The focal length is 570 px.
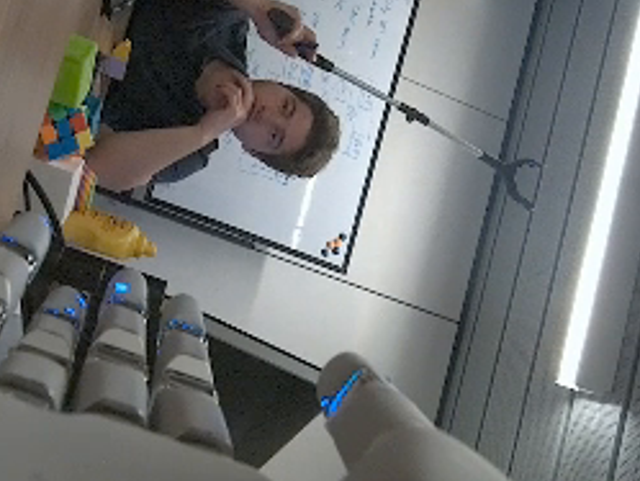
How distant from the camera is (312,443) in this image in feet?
7.493

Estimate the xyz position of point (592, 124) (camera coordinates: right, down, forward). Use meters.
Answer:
(0.924, -0.364, 2.230)

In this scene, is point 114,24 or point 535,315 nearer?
point 114,24

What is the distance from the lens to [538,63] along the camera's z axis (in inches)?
103.37

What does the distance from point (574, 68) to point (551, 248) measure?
0.670 meters

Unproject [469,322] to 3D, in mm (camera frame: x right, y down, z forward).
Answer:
(596, 327, 2507)

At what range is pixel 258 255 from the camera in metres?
2.267

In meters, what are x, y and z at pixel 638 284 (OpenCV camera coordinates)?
(0.907, 0.129, 1.856)

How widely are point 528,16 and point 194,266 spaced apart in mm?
1755

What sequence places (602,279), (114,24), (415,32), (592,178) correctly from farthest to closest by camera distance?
1. (415,32)
2. (592,178)
3. (602,279)
4. (114,24)

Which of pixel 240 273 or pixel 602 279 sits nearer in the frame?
pixel 602 279

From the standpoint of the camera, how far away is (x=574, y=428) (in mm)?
1877

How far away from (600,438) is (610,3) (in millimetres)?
1455

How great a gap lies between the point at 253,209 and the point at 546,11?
1547mm

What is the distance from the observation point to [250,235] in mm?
2048

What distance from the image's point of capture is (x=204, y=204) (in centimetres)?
198.9

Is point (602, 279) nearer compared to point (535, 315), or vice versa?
point (602, 279)

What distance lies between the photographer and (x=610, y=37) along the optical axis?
7.520 feet

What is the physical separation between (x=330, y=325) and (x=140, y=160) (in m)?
1.347

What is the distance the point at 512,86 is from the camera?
2.680 metres

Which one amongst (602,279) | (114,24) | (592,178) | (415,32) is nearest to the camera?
(114,24)

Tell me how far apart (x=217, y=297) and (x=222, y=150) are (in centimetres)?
54.3

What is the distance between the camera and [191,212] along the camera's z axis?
197.6 centimetres
